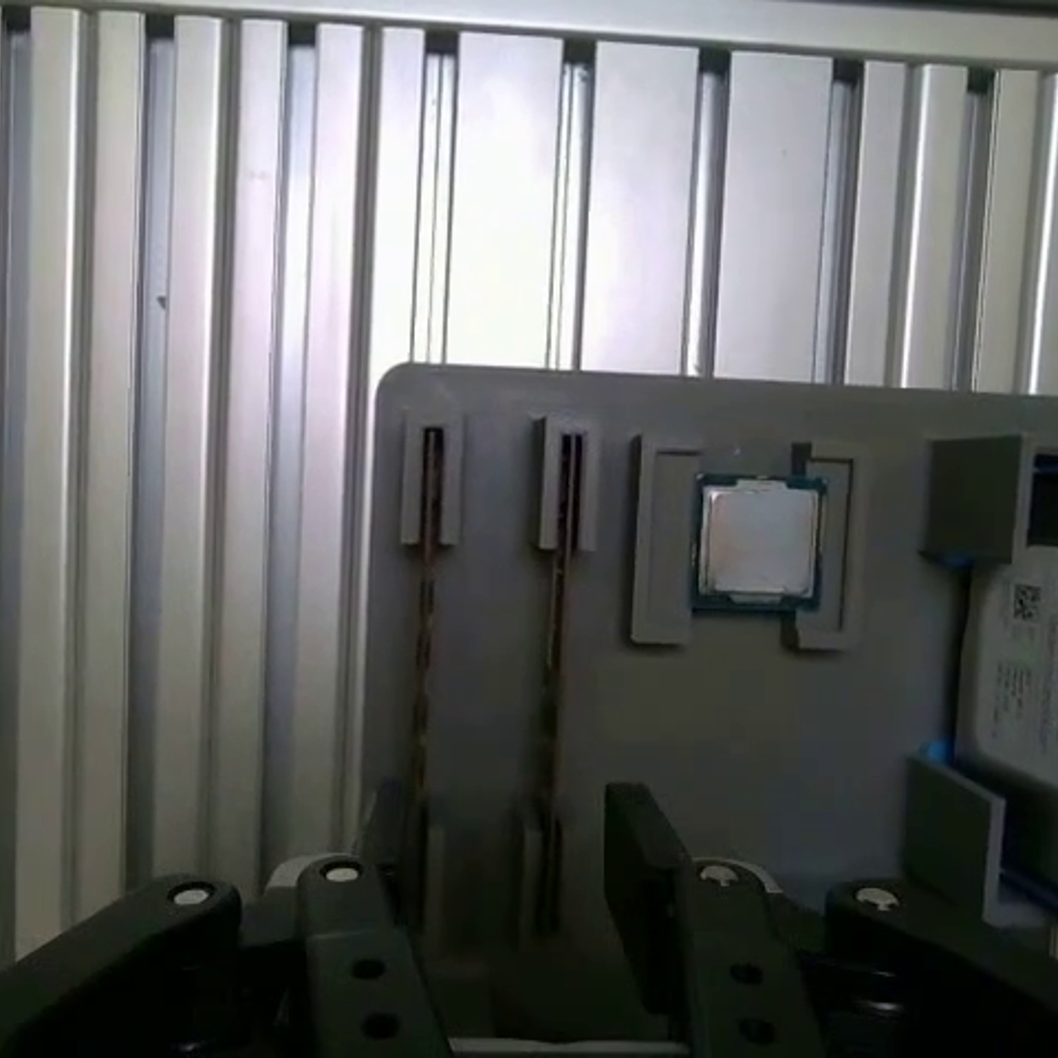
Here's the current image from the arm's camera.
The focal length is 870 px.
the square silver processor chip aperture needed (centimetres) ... 3.3
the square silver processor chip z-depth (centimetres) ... 23.7
